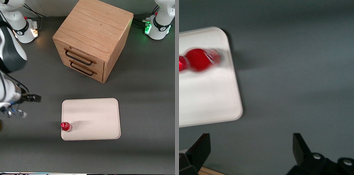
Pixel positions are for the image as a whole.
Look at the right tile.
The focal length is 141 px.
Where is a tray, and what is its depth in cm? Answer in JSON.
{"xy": [188, 102], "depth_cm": 42.1}
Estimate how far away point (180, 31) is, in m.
0.371
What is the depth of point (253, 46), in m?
0.378
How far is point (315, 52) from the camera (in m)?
0.379
